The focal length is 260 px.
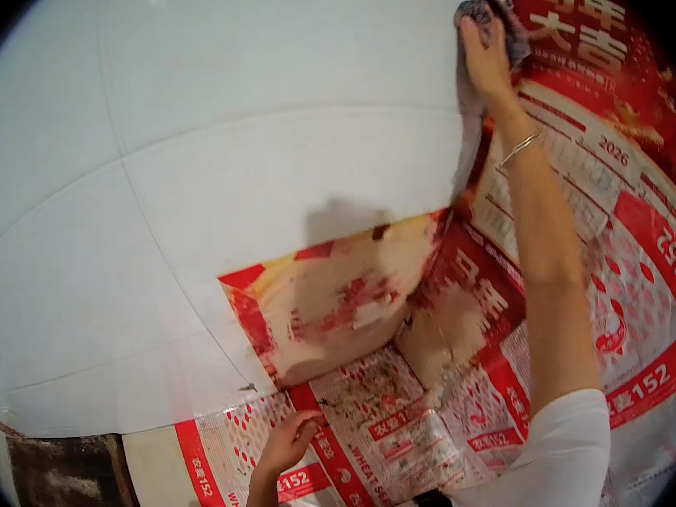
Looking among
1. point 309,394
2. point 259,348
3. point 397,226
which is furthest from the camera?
point 309,394

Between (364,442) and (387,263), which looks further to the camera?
(364,442)

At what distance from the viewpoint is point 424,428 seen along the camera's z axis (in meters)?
0.635

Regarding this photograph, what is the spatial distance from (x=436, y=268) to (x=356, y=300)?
0.199 metres

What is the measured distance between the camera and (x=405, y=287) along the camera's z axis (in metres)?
0.589

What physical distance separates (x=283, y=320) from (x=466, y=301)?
36.2cm

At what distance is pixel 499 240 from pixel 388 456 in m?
0.651

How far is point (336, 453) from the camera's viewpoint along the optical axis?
57.7 cm

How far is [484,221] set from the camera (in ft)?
1.300

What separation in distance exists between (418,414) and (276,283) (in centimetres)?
64.0

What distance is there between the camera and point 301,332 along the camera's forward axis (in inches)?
19.75

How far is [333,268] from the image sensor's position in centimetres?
41.1

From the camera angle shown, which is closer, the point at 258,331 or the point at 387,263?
the point at 258,331

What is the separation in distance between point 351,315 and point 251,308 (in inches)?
9.36

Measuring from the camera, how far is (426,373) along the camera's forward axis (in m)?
0.695

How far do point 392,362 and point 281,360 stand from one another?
1.340ft

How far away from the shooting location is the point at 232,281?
0.327 m

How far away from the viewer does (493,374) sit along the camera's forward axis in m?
0.418

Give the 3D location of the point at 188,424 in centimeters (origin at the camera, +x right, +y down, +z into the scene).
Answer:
(-47.0, 53.1, 58.5)

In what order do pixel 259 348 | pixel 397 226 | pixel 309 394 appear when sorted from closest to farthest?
pixel 397 226 → pixel 259 348 → pixel 309 394

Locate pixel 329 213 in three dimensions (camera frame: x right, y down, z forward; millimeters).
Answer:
(-10, -51, 329)

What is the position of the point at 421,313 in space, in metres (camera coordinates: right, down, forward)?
(0.221, 0.156, 0.654)
